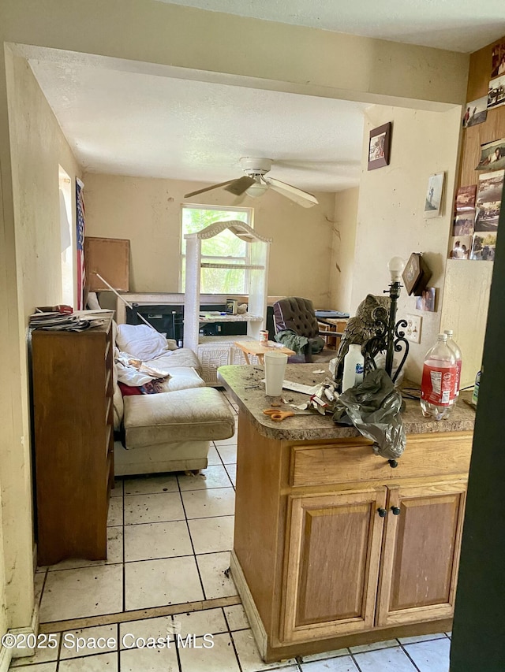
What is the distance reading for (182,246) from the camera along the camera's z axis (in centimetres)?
586

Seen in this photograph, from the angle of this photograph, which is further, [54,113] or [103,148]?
[103,148]

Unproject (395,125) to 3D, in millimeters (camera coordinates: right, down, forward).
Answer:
(674, -992, 2186)

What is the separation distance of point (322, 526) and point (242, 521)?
516 mm

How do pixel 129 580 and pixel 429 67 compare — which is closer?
pixel 429 67

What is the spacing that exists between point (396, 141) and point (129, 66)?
1.26 m

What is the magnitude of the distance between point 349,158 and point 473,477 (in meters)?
3.93

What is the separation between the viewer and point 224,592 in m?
2.04

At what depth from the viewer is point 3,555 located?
65.0 inches

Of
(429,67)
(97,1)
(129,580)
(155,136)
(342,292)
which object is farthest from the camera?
(342,292)

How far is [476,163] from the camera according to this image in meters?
1.75

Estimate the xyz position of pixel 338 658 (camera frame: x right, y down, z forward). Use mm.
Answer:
(319, 1202, 1729)

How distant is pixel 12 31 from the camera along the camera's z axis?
56.1 inches

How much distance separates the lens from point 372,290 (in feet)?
7.77

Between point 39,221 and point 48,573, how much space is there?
1685mm

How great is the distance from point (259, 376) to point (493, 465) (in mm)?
1590

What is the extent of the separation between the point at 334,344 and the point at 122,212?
3026 millimetres

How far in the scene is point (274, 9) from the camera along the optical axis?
1.51 meters

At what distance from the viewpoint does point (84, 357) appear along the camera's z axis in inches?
81.7

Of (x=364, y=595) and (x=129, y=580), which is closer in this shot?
(x=364, y=595)

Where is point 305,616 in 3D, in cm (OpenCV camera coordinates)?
(19, 99, 164)

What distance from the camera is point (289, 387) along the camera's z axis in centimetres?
189

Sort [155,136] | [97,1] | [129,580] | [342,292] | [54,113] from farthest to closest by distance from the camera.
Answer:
1. [342,292]
2. [155,136]
3. [54,113]
4. [129,580]
5. [97,1]
